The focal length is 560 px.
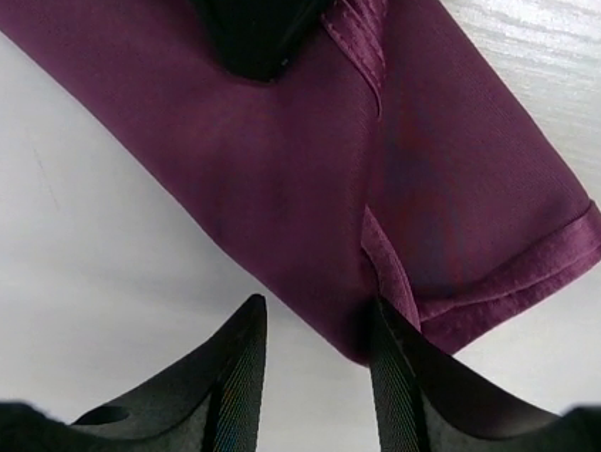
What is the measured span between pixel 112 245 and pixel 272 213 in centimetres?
5.8

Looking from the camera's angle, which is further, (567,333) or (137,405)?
(567,333)

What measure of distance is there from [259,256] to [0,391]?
122 millimetres

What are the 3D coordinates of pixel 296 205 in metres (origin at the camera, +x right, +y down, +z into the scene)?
(0.000, -0.005, 0.153)

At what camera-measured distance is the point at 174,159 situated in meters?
0.161

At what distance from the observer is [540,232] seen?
14.9cm

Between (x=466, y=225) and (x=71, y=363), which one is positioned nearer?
(x=466, y=225)

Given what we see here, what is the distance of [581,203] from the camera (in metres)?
0.148

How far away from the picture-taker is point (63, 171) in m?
0.174

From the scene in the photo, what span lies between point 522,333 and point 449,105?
7.6 cm

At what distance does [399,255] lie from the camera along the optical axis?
155mm

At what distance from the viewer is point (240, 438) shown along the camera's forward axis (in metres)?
0.097

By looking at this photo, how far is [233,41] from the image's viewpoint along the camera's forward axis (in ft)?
0.459

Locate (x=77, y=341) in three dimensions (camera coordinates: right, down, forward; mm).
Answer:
(-76, 40, 196)

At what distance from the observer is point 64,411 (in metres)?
0.208

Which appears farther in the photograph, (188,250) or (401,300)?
(188,250)

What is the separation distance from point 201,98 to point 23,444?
12.8 cm
